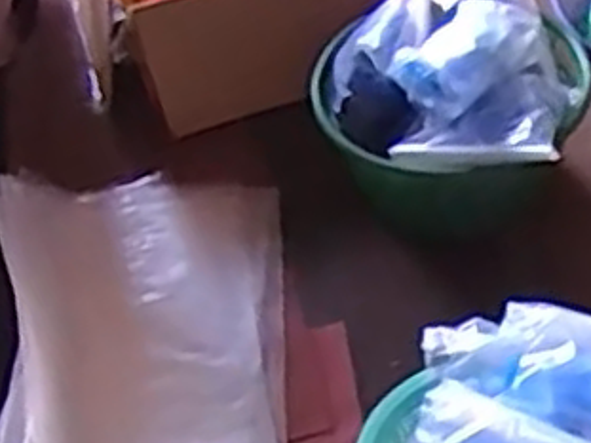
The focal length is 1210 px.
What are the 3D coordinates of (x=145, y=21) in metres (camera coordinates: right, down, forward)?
(-0.118, -0.158, 0.971)

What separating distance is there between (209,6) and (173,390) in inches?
12.48

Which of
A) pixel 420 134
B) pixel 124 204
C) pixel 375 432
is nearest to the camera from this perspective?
pixel 375 432

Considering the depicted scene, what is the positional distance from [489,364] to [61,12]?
0.554 m

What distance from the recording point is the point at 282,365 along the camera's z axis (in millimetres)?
856

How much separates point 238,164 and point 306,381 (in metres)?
0.214

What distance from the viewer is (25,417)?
0.800 meters

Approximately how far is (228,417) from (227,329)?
74mm

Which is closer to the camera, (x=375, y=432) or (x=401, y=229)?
(x=375, y=432)

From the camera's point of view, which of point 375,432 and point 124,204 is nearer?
point 375,432

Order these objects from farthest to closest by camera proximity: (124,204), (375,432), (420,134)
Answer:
(124,204) > (420,134) > (375,432)

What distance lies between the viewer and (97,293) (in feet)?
2.923

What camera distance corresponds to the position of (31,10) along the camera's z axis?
1.066m

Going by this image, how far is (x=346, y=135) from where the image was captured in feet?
2.974

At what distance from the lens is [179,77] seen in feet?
3.351

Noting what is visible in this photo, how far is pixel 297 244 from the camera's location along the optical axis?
962 millimetres

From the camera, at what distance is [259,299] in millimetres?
896

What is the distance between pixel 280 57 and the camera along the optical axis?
1.032m

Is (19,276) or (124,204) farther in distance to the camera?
(124,204)

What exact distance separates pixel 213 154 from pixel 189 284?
13.3 centimetres

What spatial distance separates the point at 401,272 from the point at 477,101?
0.533ft

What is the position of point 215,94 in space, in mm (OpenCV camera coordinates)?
(-68, -108, 1042)

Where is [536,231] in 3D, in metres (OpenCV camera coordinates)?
(0.184, 0.007, 0.918)
